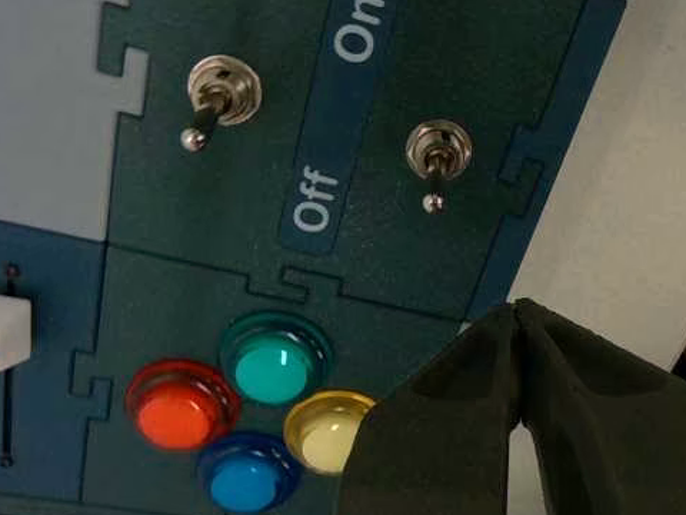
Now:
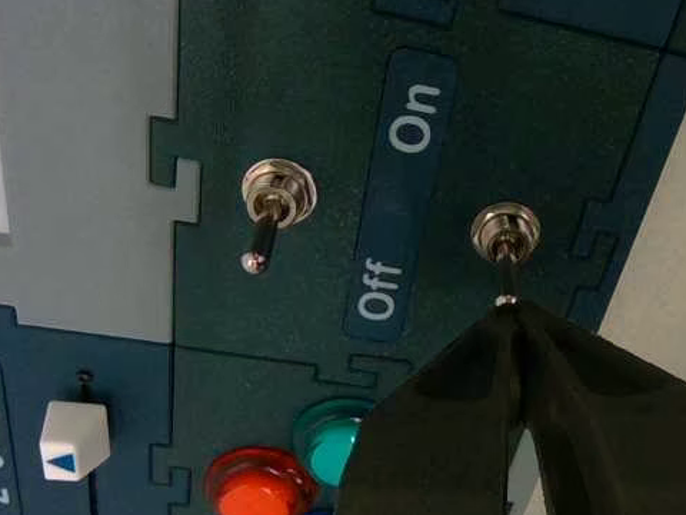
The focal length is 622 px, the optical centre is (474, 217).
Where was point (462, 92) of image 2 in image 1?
[405, 6]
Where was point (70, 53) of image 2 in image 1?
out of view
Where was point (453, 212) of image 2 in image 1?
[390, 125]
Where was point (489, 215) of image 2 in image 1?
[424, 130]
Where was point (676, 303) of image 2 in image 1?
[606, 275]
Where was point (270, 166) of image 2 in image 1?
[218, 62]
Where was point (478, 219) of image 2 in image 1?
[413, 133]
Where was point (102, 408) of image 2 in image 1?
[26, 303]
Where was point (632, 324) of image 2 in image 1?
[564, 293]
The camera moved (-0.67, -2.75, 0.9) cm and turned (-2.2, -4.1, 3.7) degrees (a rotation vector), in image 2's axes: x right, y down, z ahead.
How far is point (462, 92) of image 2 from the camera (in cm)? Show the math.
Same point in image 1: (405, 6)
Lens distortion: small
Without the rotation = (405, 6) rotated by (2.2, 4.1, -3.7) degrees = (435, -16)
Shift in y = -16 − 92 = -108 px
Pixels from centre = -16 − 217 = -233 px
Depth = (focal length × move down − pixels from centre × move ahead) / shift = (622 × (-2.75) − (-233) × 0.9) / (-108) = (-1710.5 − (-209.7)) / (-108) = -1500.8 / (-108) = 13.9 cm
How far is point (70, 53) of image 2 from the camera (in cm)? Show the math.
Same point in image 1: out of view, so can't triangulate
Estimated depth ≈ 12.8 cm
